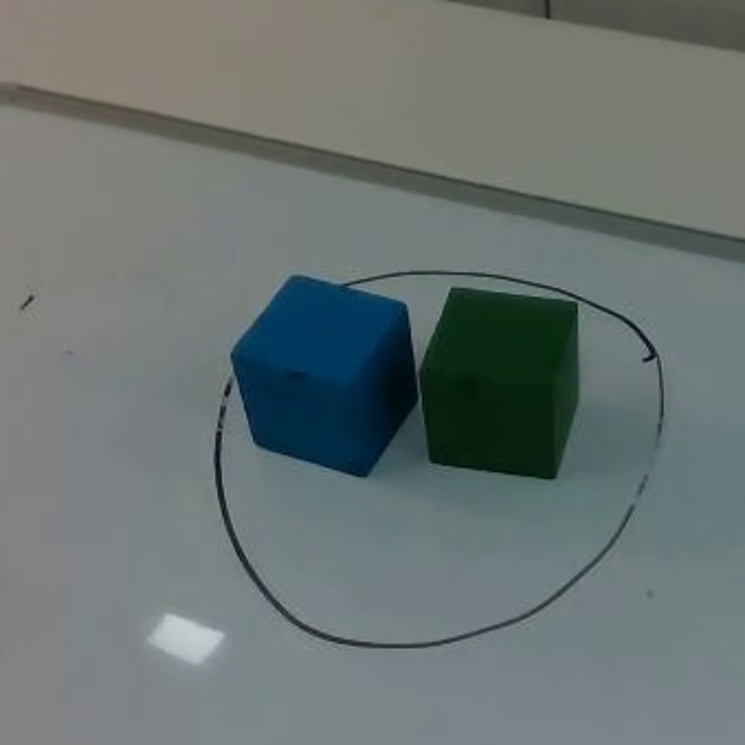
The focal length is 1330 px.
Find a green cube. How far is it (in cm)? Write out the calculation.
Position in the image: (504, 376)
Opposite edges: (486, 471), (512, 293)
Span in pixels = sqrt((512 - 486)**2 + (471 - 293)**2) = 180 px
Actual span ~ 6.7 cm
Distance from the camera = focal length * actual span / span in pixels = 1330 * 6.7 / 180 = 49.5 cm
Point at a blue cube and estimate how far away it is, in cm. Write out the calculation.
Position in the image: (326, 372)
Opposite edges: (300, 458), (350, 289)
Span in pixels = sqrt((350 - 300)**2 + (458 - 289)**2) = 176 px
Actual span ~ 6.7 cm
Distance from the camera = focal length * actual span / span in pixels = 1330 * 6.7 / 176 = 50.6 cm
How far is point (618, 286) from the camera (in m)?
0.587
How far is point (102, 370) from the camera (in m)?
0.560
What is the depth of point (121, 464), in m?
0.524
